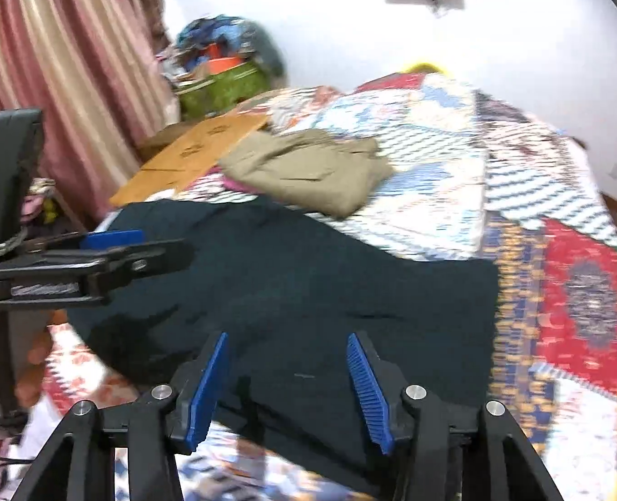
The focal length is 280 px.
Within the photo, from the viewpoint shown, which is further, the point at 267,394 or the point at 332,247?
the point at 332,247

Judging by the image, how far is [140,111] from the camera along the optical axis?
4.500 feet

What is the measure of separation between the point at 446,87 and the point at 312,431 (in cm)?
80.4

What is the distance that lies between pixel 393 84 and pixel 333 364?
0.73m

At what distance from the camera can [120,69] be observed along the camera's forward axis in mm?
1168

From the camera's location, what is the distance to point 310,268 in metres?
0.25

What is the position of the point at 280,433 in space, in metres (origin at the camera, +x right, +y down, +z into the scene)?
(-0.014, 0.103, 0.135)

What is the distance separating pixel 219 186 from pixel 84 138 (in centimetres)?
133.9

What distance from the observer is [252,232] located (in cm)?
30.4

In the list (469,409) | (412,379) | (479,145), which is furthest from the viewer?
(479,145)

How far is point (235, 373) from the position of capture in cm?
17.8

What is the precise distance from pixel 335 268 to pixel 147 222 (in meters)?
0.25

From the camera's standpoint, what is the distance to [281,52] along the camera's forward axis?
56.99 inches

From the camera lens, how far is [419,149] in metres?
0.50

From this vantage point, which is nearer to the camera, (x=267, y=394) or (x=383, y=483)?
(x=383, y=483)

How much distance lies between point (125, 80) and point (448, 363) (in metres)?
1.97

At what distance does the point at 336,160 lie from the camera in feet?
1.41

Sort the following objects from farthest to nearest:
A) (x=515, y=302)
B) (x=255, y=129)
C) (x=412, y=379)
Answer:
(x=255, y=129)
(x=515, y=302)
(x=412, y=379)

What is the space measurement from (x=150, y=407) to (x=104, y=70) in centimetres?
192.7

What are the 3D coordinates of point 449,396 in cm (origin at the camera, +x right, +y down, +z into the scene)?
(9.1, 8.9, 14.3)

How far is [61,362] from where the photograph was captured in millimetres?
225

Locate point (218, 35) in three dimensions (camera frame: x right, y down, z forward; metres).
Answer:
(-0.493, -1.288, 1.240)
